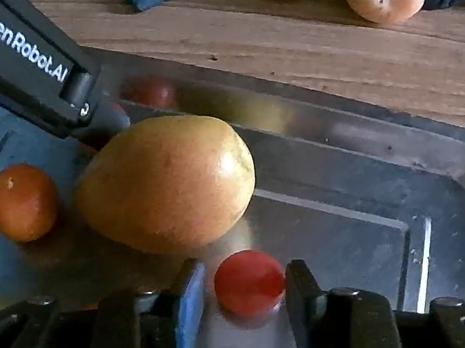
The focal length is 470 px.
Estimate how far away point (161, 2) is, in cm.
28.5
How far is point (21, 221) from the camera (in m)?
0.176
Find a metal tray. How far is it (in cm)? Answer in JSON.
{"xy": [399, 206], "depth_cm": 20.5}
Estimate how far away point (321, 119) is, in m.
0.219
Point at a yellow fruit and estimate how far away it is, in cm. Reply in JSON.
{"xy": [172, 183], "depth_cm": 16.0}
